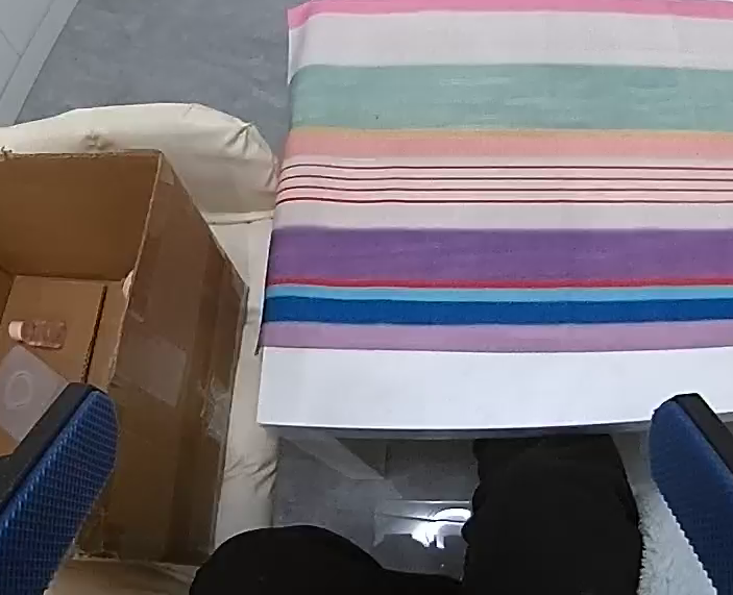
Q: Which is closer to the camera if you compare point <601, 472> and point <302, 74>?
A: Point <601, 472>.
Q: What's the camera's distance to point <166, 146>?
A: 57.5 centimeters.
Q: What's the depth of point <462, 60> in this frame?
A: 63.0 centimeters.
Q: does point <371, 156> sit closer to the lens than point <284, 523> does
A: Yes.
